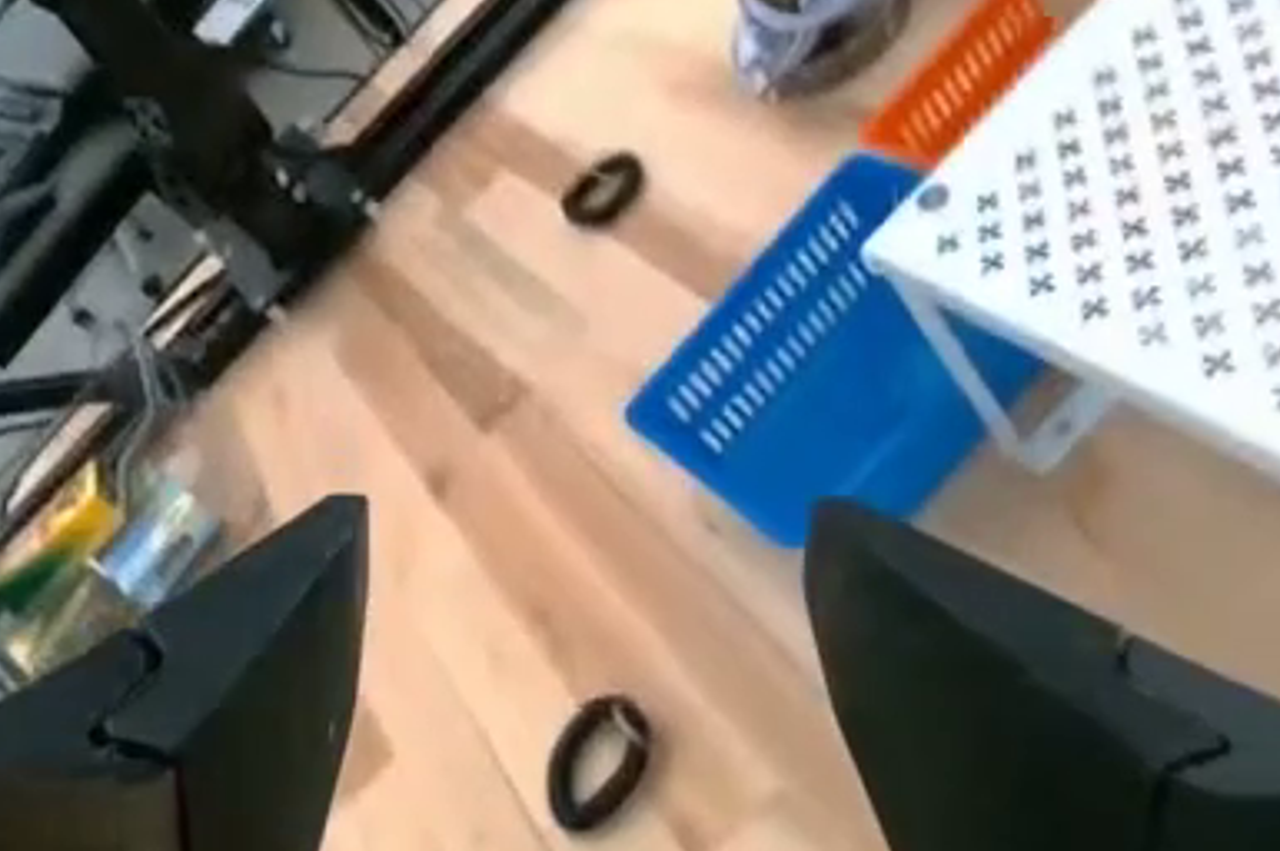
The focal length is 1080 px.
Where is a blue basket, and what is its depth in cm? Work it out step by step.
Pixel: (799, 403)
Edges: (746, 275), (960, 464)
Apparent span = √((960 - 746)² + (464 - 275)²) = 286 px
Physical span ≈ 11.7 cm
Depth = focal length · physical span / apparent span = 1080 · 11.7 / 286 = 44.2 cm
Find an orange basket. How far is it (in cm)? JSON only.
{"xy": [992, 48], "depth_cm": 47.0}
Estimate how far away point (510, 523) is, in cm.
54.9
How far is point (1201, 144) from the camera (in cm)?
27.1
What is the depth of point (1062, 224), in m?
0.283
